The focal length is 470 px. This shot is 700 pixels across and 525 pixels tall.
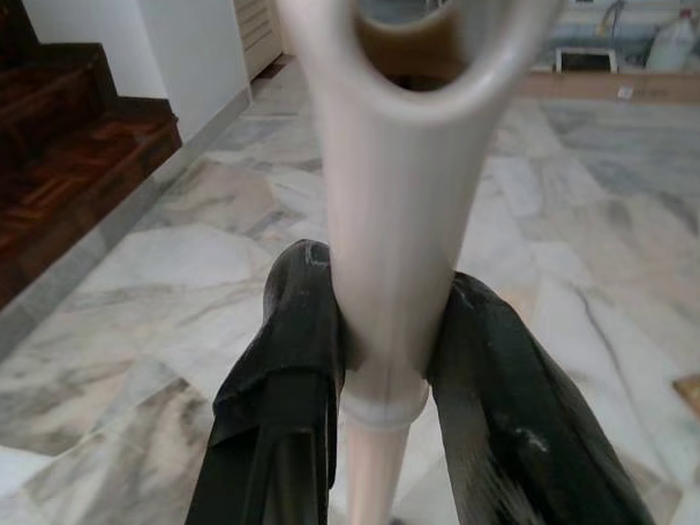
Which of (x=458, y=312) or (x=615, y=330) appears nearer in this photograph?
(x=458, y=312)

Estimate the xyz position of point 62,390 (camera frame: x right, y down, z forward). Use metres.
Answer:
(-0.588, 0.262, 0.967)

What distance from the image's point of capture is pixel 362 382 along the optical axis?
9.3 centimetres

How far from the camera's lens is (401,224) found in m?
0.064

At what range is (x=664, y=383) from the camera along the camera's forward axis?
0.906 m

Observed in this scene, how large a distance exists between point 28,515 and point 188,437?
26.8 centimetres

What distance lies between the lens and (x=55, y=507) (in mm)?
800

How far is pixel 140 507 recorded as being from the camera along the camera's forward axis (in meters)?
0.792

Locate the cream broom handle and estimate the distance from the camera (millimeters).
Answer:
(397,155), 59 millimeters

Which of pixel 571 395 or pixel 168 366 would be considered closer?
pixel 571 395

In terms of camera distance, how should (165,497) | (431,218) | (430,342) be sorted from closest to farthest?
1. (431,218)
2. (430,342)
3. (165,497)

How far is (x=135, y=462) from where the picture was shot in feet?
2.781

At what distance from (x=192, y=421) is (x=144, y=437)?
87mm

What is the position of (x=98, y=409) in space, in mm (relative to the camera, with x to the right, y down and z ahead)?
(-495, 288, 931)

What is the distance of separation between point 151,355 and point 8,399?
280mm

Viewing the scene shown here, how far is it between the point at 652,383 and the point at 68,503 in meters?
1.073

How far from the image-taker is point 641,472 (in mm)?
794

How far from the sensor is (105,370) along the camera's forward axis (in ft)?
3.278
